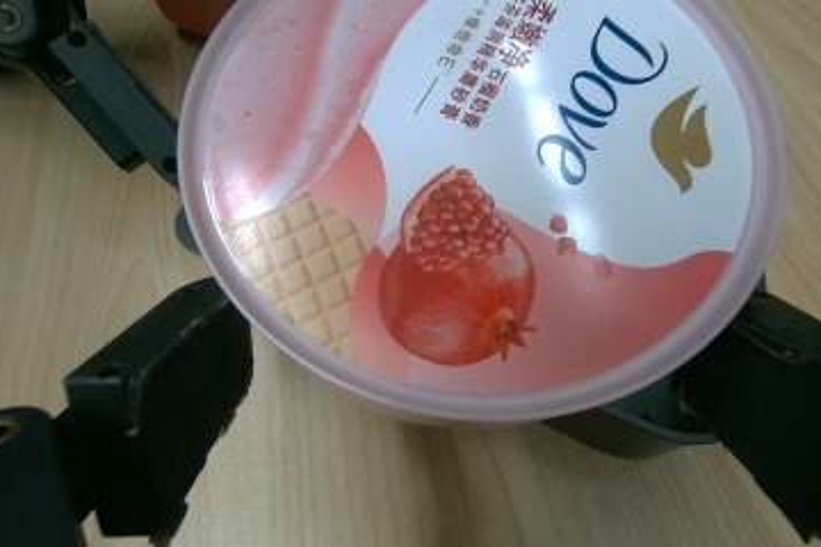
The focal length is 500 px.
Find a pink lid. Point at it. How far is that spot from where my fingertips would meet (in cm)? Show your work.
Where the fingertips would meet: at (451, 301), depth ~ 11.2 cm
Pink lid: at (484, 169), depth ~ 6.8 cm
Forward = object depth - fingertip depth = 6.8 - 11.2 = -4.4 cm
Right of the fingertips ~ 0.1 cm
Down from the fingertips ~ -2.1 cm
Distance = sqrt(forward**2 + right**2 + down**2) = sqrt((-4.4)**2 + 0.1**2 + (-2.1)**2) = 4.9 cm
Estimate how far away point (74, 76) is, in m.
0.093
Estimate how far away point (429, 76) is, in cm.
7.1
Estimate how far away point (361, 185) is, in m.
0.068
